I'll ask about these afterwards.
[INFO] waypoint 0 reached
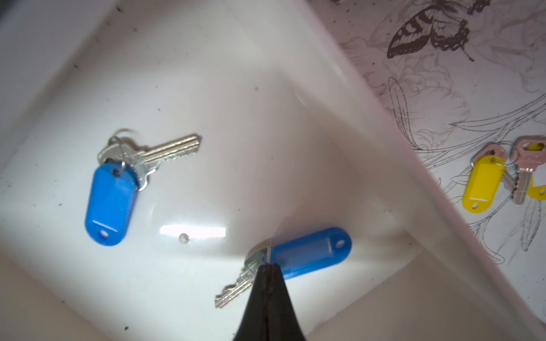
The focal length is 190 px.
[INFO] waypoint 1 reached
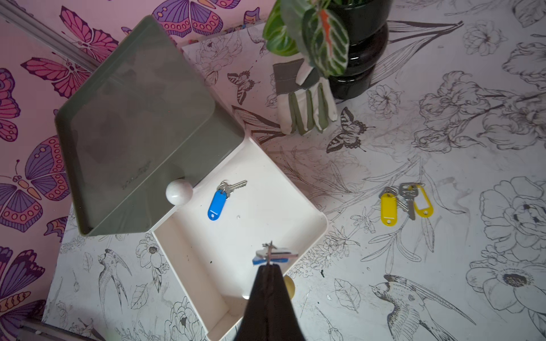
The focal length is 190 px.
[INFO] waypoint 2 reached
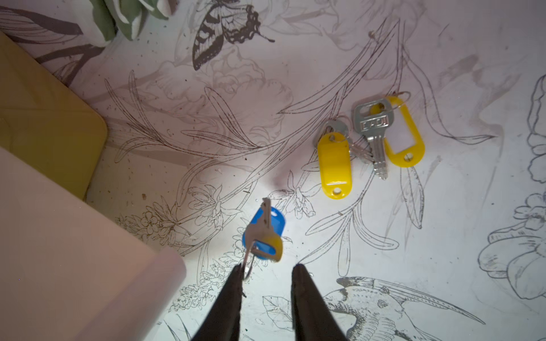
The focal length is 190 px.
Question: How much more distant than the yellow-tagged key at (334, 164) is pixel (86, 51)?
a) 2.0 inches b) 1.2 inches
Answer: b) 1.2 inches

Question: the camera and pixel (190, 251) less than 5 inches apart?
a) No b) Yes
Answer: a) No

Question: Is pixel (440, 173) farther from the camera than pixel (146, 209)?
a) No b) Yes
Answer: a) No

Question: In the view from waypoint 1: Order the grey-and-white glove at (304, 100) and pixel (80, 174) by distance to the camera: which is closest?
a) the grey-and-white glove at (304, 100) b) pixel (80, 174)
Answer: b) pixel (80, 174)

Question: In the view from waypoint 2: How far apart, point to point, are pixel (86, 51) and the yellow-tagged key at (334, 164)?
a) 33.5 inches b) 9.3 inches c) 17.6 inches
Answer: b) 9.3 inches

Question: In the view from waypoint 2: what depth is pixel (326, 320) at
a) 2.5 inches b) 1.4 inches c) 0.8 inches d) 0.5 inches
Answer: a) 2.5 inches

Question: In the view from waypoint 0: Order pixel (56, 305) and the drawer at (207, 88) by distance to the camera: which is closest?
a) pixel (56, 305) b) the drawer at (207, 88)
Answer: b) the drawer at (207, 88)

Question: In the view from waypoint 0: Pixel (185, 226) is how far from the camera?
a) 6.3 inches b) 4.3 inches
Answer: b) 4.3 inches

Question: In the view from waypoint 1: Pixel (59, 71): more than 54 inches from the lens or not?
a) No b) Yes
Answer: a) No

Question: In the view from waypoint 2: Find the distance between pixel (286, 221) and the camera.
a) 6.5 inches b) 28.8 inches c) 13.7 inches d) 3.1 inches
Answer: a) 6.5 inches

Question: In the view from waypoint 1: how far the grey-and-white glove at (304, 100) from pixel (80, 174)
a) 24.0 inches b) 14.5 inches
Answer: b) 14.5 inches

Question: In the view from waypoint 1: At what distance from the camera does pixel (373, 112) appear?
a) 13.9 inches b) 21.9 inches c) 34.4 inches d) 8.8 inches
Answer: a) 13.9 inches

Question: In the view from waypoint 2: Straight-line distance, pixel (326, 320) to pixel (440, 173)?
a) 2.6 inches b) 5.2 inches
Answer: b) 5.2 inches

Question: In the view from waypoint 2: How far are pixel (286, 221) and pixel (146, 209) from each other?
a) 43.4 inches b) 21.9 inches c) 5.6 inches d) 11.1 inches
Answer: c) 5.6 inches

